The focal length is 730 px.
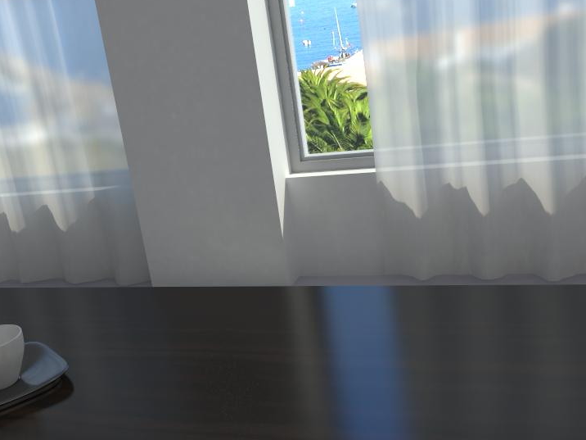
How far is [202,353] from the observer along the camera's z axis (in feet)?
2.95

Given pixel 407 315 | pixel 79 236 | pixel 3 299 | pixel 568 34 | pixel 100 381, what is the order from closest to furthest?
pixel 100 381
pixel 407 315
pixel 3 299
pixel 568 34
pixel 79 236

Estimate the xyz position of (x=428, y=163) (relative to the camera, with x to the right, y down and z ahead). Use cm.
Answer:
(58, -24, 312)

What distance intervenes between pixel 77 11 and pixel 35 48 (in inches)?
13.0

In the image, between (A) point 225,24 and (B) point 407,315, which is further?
(A) point 225,24

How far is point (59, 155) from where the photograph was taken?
3.71m

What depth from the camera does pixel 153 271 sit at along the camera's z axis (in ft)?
12.0

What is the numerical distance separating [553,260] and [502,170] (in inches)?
16.7

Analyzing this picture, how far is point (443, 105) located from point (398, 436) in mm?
2563

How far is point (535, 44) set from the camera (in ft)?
9.33

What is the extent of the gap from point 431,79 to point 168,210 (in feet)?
4.56

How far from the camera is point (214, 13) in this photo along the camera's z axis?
3.16 meters

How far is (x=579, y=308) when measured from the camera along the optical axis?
0.88 metres

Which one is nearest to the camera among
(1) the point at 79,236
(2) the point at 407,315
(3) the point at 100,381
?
(3) the point at 100,381

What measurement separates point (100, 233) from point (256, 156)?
1.09 metres

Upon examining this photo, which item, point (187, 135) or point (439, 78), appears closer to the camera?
point (439, 78)

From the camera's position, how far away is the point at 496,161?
3051mm

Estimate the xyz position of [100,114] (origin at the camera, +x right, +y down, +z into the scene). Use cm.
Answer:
(-95, -52, 354)

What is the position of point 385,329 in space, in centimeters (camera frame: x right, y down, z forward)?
(11, 13, 90)

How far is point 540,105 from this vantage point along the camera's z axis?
2.90m

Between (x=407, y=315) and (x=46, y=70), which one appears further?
(x=46, y=70)

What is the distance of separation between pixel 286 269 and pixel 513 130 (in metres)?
1.18

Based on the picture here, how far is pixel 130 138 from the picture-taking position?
348 cm
